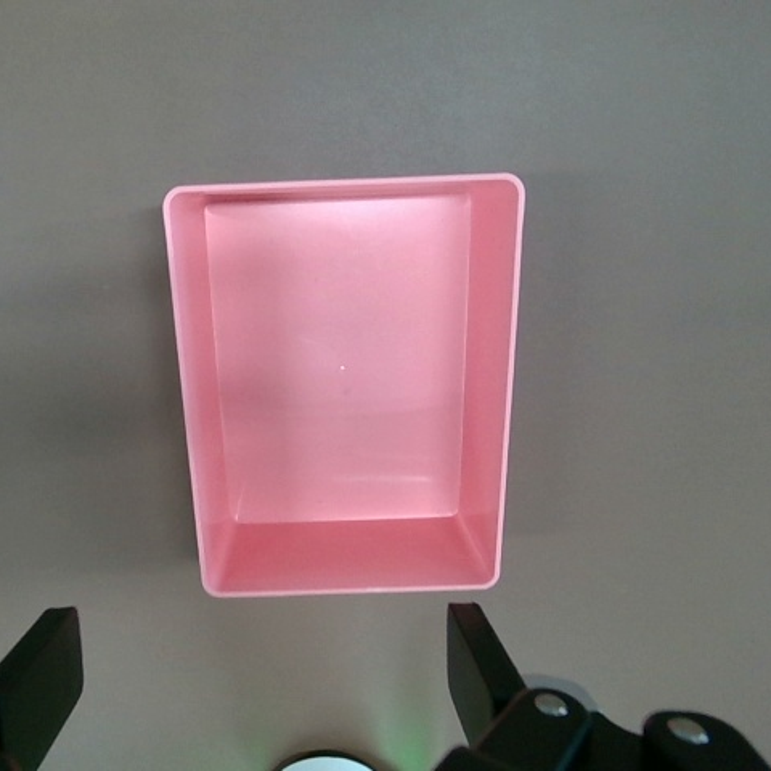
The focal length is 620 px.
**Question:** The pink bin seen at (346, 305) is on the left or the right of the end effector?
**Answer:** Right.

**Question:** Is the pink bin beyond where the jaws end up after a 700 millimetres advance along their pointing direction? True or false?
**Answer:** False.

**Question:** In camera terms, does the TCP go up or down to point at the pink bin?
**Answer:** Up.

